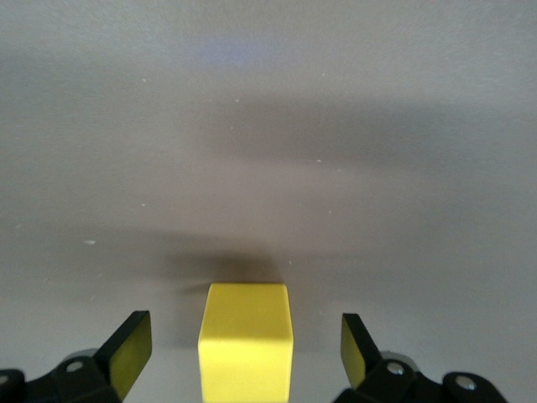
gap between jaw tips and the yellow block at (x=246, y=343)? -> Approximately 0.5 inches.
